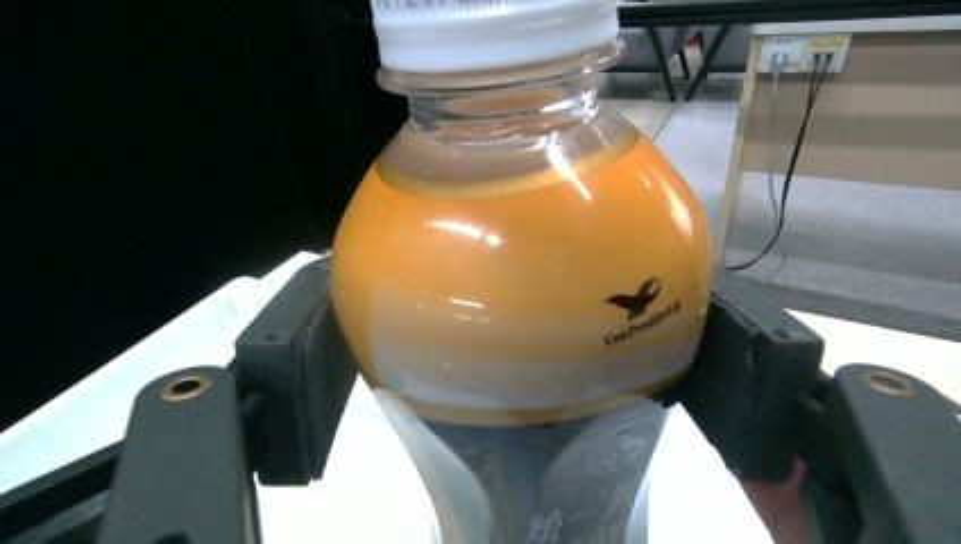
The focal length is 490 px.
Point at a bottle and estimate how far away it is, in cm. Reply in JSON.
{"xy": [522, 255], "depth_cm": 6.3}
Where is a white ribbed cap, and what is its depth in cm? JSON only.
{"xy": [438, 35], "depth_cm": 6.2}
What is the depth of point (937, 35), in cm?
101.2
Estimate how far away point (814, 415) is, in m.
0.07
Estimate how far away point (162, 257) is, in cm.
105.4
